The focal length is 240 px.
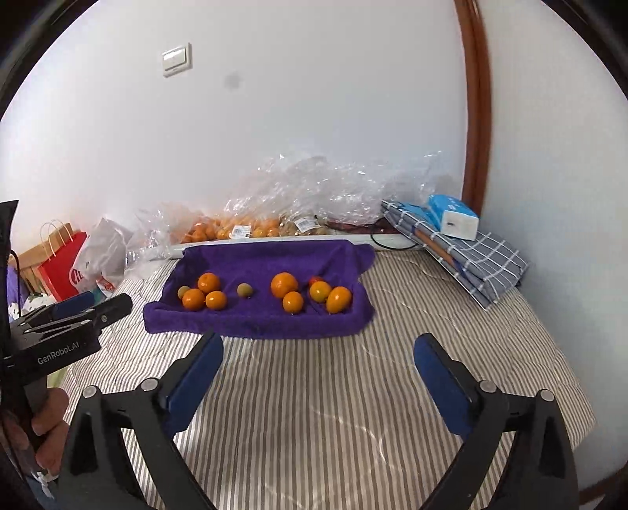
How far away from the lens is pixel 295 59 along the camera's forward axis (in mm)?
421

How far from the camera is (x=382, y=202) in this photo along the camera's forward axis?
20.03 inches

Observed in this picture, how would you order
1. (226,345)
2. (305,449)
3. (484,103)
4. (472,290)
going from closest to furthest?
1. (305,449)
2. (226,345)
3. (472,290)
4. (484,103)

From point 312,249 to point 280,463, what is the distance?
0.374 m

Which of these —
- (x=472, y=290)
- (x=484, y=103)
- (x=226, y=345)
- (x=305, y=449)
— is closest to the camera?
(x=305, y=449)

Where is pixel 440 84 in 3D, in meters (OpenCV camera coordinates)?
(0.324, -0.487, 0.446)

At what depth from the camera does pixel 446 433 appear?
0.193 m

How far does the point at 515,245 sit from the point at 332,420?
1.857ft

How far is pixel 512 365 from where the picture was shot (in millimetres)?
243

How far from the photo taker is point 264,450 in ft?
0.646

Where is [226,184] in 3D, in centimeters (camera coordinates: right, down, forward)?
(-24.6, -22.1, 58.9)

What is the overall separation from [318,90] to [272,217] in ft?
1.116

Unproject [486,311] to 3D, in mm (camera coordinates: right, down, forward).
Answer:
(284, 76, 334)

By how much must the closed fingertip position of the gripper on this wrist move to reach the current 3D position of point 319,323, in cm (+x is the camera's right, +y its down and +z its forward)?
(0.0, 3.8, 18.4)

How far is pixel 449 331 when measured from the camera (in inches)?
12.39

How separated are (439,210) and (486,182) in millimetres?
245

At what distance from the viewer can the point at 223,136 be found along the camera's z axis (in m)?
0.519

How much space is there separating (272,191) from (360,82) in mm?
360

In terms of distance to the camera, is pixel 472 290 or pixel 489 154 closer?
pixel 472 290

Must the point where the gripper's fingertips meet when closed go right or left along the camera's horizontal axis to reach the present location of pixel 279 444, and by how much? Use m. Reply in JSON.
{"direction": "left", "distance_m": 0.042}

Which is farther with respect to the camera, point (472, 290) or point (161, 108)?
point (161, 108)

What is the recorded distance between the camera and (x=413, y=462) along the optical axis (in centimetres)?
17.4

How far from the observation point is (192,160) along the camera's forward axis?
1.782 ft

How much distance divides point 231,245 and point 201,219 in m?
0.195

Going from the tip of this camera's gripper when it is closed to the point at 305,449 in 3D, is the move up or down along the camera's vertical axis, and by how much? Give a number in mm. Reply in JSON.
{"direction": "down", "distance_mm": 153}

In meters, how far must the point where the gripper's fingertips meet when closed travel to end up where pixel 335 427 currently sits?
0.165

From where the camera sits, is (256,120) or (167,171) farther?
(167,171)
